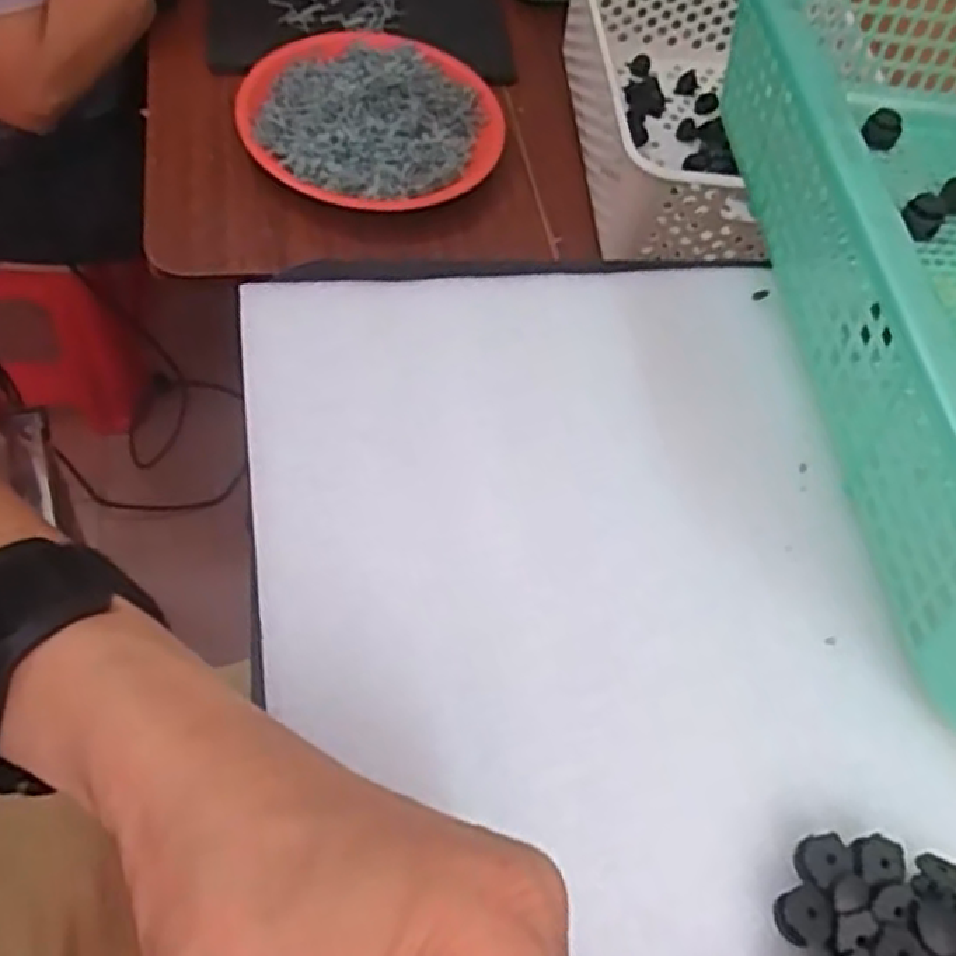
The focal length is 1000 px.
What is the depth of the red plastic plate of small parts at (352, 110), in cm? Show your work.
Endpoints: (235, 102), (505, 142)
True size ≈ 20.3 cm
Size in pixels = √((505 − 235)² + (142 − 102)²) = 273 px
Distance = focal length × true size ÷ size in pixels = 1000 × 20.3 ÷ 273 = 74.4 cm
